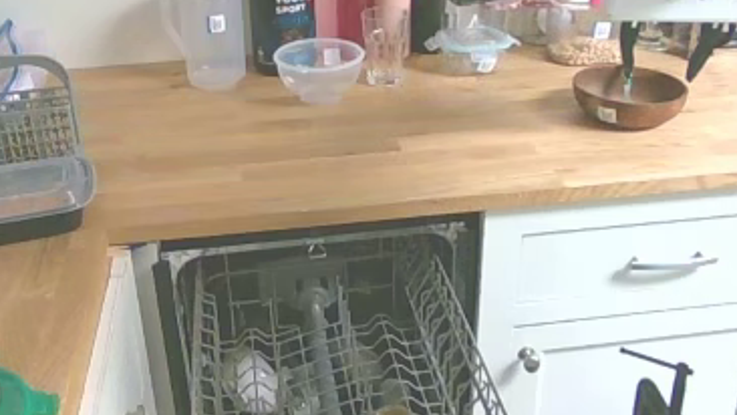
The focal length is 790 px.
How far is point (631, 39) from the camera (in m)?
1.091
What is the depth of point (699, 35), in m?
1.092
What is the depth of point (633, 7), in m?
1.059
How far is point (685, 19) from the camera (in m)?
1.062
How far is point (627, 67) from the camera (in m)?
1.114
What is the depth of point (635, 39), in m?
1.091
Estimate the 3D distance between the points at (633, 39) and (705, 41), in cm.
9.6
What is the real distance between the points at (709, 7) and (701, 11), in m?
0.011
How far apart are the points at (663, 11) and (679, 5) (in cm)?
2.1
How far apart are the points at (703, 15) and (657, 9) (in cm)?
6.1
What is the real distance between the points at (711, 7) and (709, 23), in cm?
2.9
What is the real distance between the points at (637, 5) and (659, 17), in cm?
3.6
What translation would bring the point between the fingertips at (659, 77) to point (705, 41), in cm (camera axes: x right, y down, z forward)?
4.1, -4.8, -4.7
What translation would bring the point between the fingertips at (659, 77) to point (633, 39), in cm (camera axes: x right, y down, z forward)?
-5.5, -5.1, -3.9
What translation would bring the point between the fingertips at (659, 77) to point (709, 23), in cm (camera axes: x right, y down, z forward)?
3.9, -7.1, -6.1
